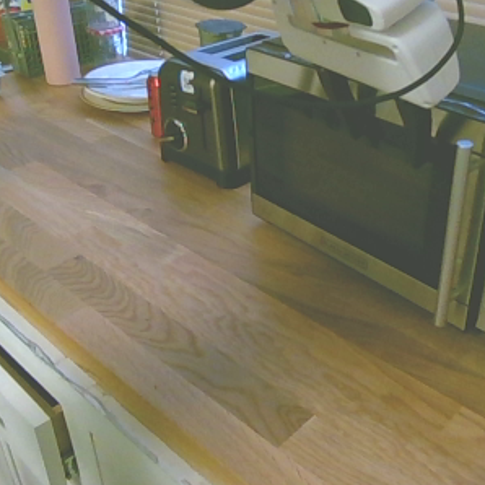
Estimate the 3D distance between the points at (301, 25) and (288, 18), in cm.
1.7
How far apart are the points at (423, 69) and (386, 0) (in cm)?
5.9
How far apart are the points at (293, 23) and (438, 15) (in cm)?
16.3
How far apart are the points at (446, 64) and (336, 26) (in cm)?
9.4
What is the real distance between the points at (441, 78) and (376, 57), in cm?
5.8
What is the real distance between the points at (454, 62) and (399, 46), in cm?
5.2
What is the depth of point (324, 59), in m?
0.587
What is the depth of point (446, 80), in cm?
49.3
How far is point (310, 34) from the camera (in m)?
0.578
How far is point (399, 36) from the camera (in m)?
0.463
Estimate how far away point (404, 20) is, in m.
0.467
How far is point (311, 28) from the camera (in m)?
0.573
